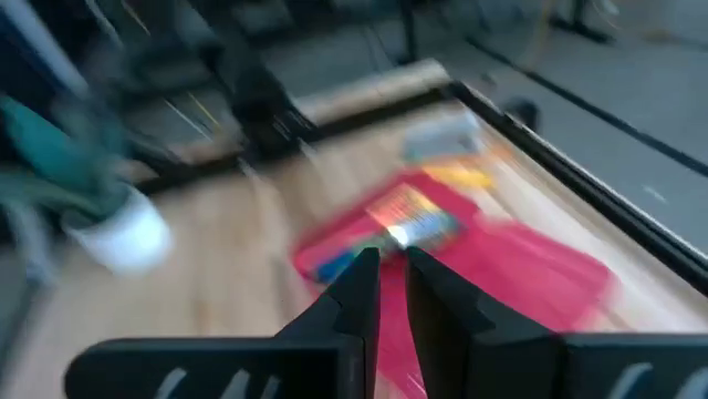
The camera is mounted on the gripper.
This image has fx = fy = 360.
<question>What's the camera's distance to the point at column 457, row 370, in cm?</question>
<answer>About 6.4 cm.</answer>
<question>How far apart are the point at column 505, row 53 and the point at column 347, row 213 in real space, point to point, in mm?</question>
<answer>About 2850 mm.</answer>
